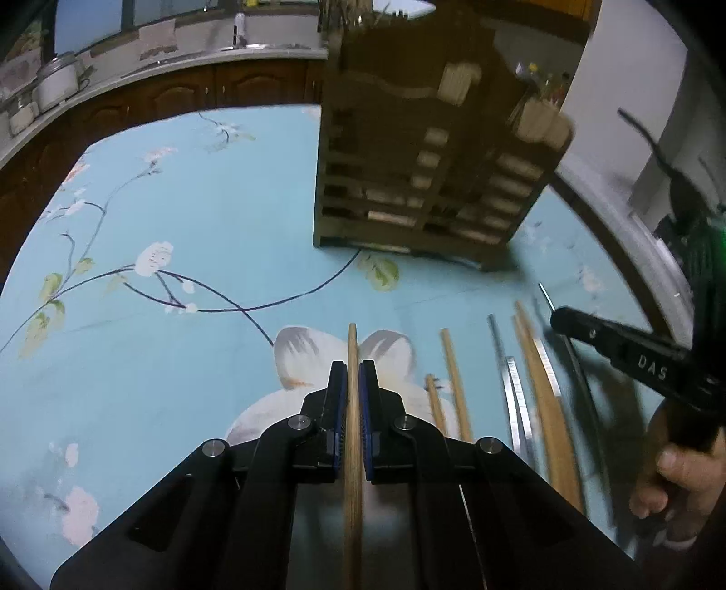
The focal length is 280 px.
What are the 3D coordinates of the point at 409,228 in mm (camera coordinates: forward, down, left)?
(179, -46, -40)

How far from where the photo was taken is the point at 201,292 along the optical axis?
0.15 metres

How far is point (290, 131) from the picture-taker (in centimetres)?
30.5

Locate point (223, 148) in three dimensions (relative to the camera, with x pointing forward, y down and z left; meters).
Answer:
(0.262, -0.170, 0.142)

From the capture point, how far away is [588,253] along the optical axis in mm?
276

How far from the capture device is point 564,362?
167mm

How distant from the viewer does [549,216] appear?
0.996 ft

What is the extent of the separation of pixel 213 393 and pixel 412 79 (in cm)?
18.1

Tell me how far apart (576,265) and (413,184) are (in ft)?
0.82

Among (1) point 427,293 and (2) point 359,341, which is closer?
(2) point 359,341

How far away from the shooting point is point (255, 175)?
23.4 centimetres

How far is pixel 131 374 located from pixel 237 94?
3.701 ft

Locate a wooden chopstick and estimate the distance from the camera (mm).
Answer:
(352, 477), 100 mm

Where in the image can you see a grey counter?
(159, 68)

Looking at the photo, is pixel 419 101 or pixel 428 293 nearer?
pixel 419 101

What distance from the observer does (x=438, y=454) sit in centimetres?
6.1

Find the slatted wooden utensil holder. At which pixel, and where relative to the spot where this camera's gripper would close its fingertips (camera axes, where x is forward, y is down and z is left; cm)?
[422,150], offset (0.2, -11.4, -4.0)

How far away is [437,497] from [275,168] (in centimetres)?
27.7

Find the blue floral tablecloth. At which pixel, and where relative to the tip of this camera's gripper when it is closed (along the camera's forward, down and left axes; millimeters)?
[204, 218], offset (61, -97, 112)

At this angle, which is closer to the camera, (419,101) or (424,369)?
(419,101)

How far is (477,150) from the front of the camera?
129 millimetres
